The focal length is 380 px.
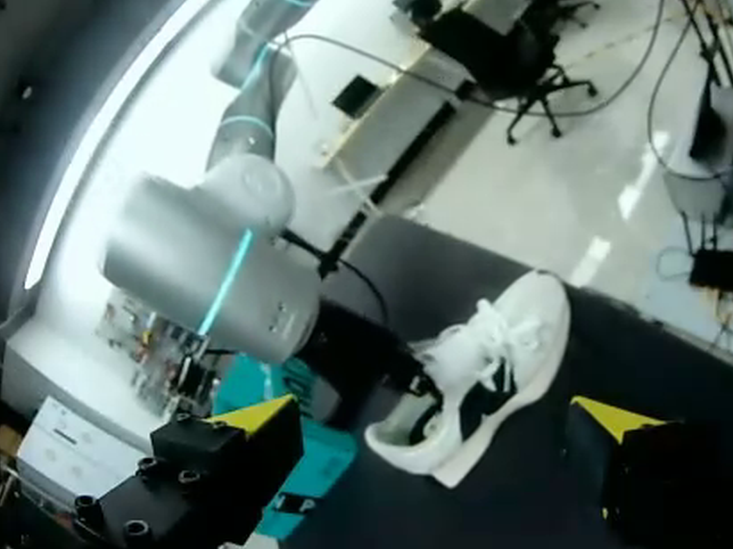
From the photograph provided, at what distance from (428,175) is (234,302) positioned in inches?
112.98

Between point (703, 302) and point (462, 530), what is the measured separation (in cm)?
91.6

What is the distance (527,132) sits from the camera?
6.971ft

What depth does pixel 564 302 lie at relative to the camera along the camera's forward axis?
369 mm

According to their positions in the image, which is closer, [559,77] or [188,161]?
[559,77]

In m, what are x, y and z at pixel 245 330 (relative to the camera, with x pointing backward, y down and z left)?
(-0.282, 0.043, 0.095)

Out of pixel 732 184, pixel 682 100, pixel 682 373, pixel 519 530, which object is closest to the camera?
pixel 682 373

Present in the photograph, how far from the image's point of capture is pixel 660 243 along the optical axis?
103.4 cm

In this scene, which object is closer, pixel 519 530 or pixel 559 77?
pixel 519 530

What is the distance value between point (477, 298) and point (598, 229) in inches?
43.78

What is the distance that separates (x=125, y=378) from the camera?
10.702 ft

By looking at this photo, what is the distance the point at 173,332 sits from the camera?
3.047 meters

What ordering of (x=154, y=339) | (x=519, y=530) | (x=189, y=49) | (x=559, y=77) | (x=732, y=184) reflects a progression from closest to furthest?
(x=519, y=530)
(x=732, y=184)
(x=559, y=77)
(x=189, y=49)
(x=154, y=339)

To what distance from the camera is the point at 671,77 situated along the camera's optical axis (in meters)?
1.281

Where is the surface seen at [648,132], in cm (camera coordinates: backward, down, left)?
(-128.6, -66.0, -127.0)

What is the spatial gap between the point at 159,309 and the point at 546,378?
376mm

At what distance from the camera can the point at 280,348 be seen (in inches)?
11.61

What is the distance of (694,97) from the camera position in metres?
1.112

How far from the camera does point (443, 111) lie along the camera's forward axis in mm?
3331

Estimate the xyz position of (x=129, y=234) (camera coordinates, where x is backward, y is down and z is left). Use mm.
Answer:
(-237, -26, 176)

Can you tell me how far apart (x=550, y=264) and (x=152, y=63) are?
337.7 centimetres

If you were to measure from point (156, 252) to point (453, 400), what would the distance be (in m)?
0.306

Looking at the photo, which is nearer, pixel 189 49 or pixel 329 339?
pixel 329 339
